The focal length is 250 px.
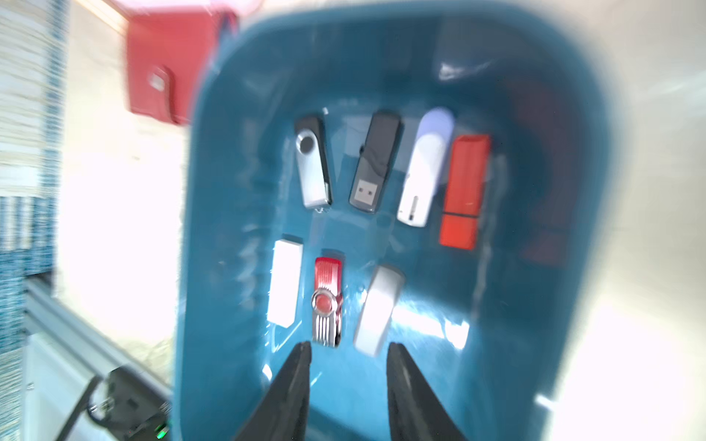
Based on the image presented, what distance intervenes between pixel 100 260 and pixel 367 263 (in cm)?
31.4

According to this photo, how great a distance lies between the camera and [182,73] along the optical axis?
0.622ft

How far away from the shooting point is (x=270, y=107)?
154mm

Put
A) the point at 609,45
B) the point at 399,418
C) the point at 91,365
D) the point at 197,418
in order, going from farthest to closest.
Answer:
the point at 91,365, the point at 197,418, the point at 609,45, the point at 399,418

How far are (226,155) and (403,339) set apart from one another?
147 millimetres

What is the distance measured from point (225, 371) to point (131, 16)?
27.4cm

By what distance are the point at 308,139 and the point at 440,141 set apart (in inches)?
3.17

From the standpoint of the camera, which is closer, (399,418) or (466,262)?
(399,418)

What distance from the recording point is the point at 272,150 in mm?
168

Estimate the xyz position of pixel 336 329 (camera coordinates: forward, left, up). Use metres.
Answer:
(0.169, 0.011, -0.069)

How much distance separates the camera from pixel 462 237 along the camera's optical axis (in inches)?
5.37

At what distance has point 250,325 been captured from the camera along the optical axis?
179 millimetres

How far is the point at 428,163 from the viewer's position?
13.6 centimetres

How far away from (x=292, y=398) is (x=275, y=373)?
0.14 metres

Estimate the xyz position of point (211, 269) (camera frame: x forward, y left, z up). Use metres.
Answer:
(0.143, 0.082, -0.027)

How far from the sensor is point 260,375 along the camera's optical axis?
18.6 centimetres

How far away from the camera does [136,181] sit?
0.24m

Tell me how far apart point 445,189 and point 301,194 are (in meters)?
0.10

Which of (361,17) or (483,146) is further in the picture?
(483,146)

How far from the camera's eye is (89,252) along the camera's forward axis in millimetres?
280

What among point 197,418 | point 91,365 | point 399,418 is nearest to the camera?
point 399,418

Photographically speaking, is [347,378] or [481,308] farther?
[347,378]

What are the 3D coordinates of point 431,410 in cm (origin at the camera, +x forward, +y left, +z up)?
(6.5, -2.0, -4.6)
